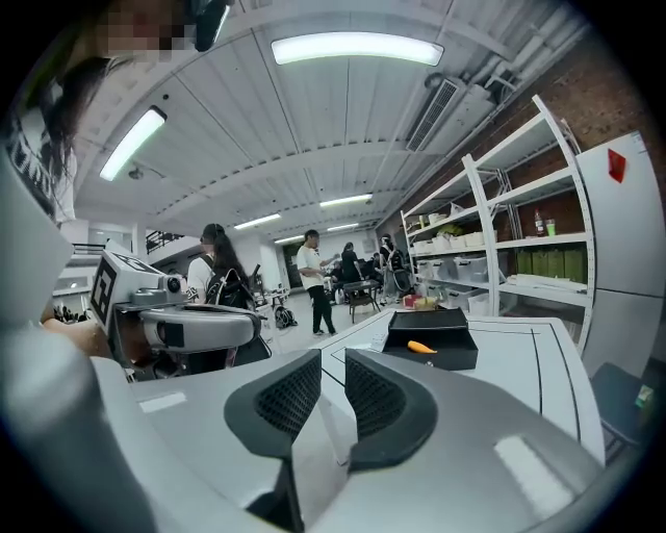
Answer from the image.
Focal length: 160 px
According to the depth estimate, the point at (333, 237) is 17.6 ft from the camera.
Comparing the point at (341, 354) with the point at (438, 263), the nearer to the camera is the point at (341, 354).
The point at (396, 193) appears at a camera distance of 13.5 ft.
